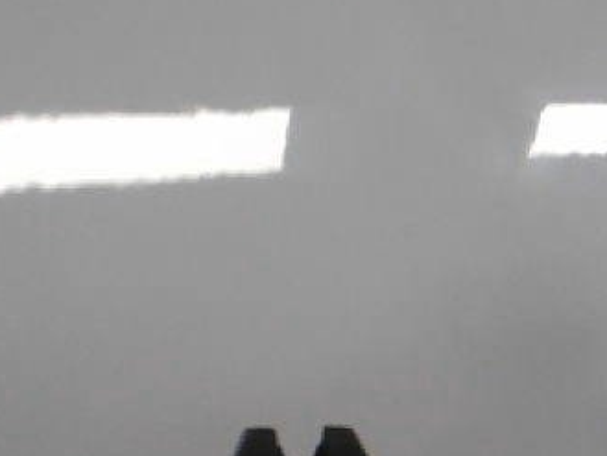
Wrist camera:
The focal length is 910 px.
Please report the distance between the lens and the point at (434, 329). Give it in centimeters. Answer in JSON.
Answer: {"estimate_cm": 37.8}
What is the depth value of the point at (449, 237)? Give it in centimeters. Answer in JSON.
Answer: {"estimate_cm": 40.1}
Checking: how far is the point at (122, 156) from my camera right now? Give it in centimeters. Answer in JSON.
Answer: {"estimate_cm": 34.4}
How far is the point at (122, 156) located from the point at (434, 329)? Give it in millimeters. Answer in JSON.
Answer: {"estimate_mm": 145}
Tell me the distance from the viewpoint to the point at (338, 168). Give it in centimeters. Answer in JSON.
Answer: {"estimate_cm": 38.8}
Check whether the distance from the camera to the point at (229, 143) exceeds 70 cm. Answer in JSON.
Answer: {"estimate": false}
